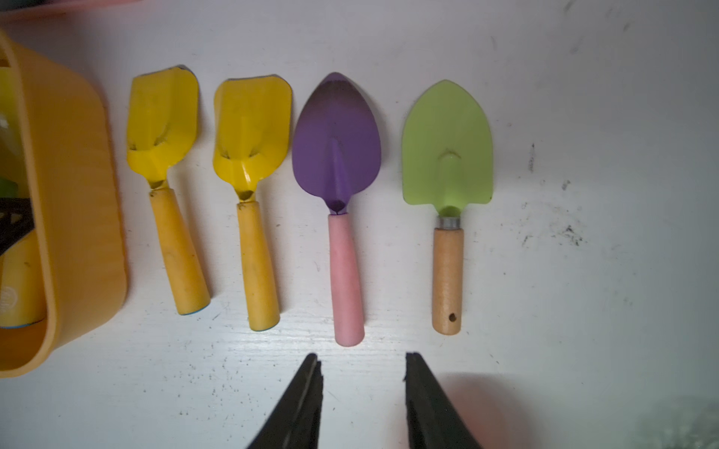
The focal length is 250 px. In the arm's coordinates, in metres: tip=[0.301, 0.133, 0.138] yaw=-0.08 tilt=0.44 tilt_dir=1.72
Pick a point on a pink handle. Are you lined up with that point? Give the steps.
Pink handle: pixel (347, 281)
Where the gripper would land: (376, 278)
Offset right in the picture ≈ -0.022 m
Offset up in the picture ≈ 0.002 m
Picture right, in the arm's axes = (cos(yaw), sin(yaw)) = (cos(-0.08), sin(-0.08)) = (0.997, -0.080)
Picture up, in the arm's axes = (-sin(yaw), cos(yaw)) = (0.080, 0.997)
Move = offset right × picture right + offset up × picture up = -0.022 × (0.997, -0.080) + 0.002 × (0.080, 0.997) = (-0.022, 0.004) m
Goal = tip + move = (0.301, 0.133) + (-0.022, 0.004) = (0.279, 0.137) m
Distance to move = √((-0.022)² + 0.004²) = 0.022 m
Lined up (within 0.02 m)? 0.022 ≥ 0.02, so no
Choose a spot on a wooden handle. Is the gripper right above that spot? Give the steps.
Wooden handle: pixel (448, 278)
Where the gripper would land: (376, 278)
Offset right in the picture ≈ 0.057 m
Offset up in the picture ≈ 0.007 m
Picture right, in the arm's axes = (cos(yaw), sin(yaw)) = (cos(-0.08), sin(-0.08)) = (0.997, -0.080)
Picture up, in the arm's axes = (-sin(yaw), cos(yaw)) = (0.080, 0.997)
Move = offset right × picture right + offset up × picture up = 0.057 × (0.997, -0.080) + 0.007 × (0.080, 0.997) = (0.057, 0.002) m
Goal = tip + move = (0.301, 0.133) + (0.057, 0.002) = (0.358, 0.135) m
Distance to move = √(0.057² + 0.002²) = 0.057 m
Lined up (within 0.02 m)? 0.057 ≥ 0.02, so no
